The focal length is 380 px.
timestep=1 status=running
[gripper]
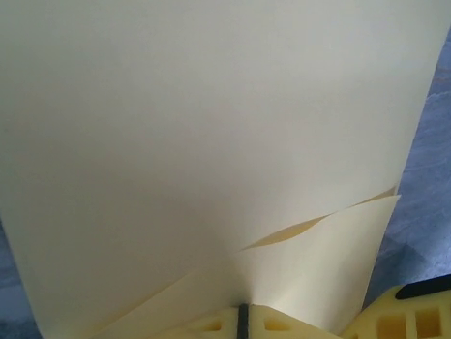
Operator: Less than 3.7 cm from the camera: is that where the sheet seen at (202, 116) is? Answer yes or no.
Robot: No
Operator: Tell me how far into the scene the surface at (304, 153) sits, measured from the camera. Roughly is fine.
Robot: The surface at (304, 153) sits about 8 cm away.
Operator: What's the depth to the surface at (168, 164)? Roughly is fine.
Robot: Somewhere near 6 cm.
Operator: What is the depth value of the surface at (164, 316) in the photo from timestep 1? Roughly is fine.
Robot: It's 8 cm away.
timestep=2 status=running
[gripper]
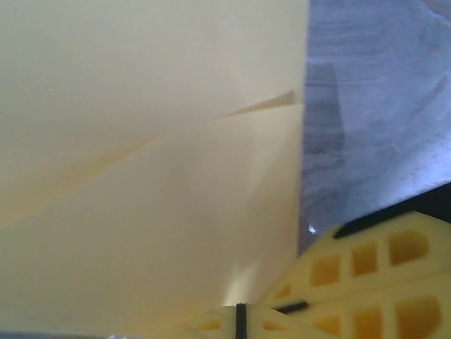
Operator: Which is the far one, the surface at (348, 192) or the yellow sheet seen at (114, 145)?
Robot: That would be the surface at (348, 192).
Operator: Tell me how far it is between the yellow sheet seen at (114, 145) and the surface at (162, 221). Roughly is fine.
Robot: Looks like 2 cm.
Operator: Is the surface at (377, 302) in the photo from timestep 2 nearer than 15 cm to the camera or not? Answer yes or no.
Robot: Yes
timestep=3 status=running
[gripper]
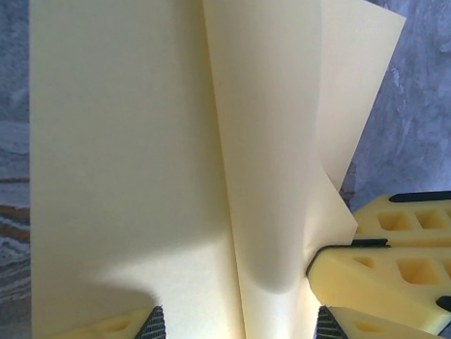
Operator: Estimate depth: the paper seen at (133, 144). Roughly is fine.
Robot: 7 cm or so.
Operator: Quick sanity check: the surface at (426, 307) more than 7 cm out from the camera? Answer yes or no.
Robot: Yes
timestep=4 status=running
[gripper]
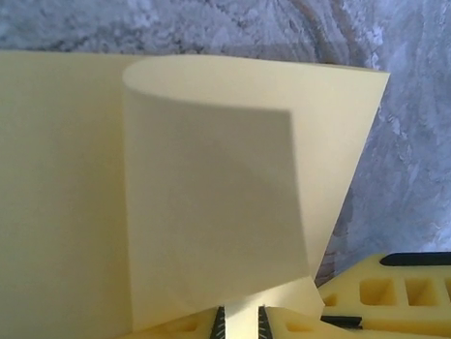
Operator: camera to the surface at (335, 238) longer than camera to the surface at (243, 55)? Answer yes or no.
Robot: Yes
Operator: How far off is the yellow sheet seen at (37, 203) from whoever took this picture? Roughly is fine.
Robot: 5 cm or so.
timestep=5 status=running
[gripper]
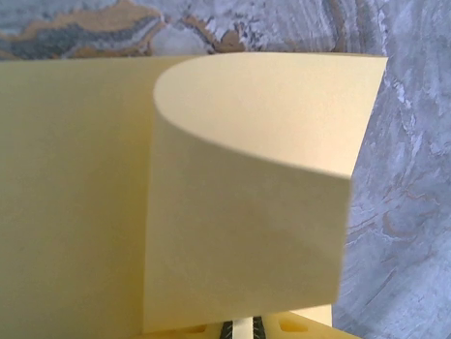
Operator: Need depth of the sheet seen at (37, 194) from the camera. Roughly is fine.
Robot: It's roughly 5 cm from the lens.
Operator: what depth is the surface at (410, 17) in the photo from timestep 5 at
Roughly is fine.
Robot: It's 10 cm away.
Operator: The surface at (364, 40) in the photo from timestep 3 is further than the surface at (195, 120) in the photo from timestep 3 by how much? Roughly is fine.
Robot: About 3 cm further away.
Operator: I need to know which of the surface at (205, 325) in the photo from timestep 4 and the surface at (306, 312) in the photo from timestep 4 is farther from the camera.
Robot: Farther: the surface at (306, 312) in the photo from timestep 4
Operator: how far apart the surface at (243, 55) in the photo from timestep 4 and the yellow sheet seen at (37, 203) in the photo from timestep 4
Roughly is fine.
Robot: Around 4 cm, point to point.
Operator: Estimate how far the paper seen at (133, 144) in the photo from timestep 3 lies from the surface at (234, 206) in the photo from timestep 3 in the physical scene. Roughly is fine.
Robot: Roughly 3 cm.
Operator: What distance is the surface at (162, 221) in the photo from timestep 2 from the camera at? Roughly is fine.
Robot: Its depth is about 8 cm.
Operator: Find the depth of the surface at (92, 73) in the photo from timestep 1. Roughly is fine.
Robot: 5 cm.
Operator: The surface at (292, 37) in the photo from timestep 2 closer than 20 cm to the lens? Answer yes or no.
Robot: Yes
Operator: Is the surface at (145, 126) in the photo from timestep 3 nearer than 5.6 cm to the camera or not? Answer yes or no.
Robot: No
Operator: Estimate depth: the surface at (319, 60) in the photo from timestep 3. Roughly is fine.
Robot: The camera is 9 cm from the surface at (319, 60) in the photo from timestep 3.
